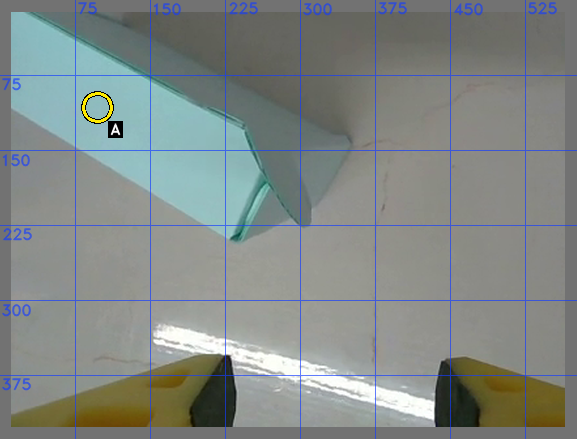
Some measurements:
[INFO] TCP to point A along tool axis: 4 in
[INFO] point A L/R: left
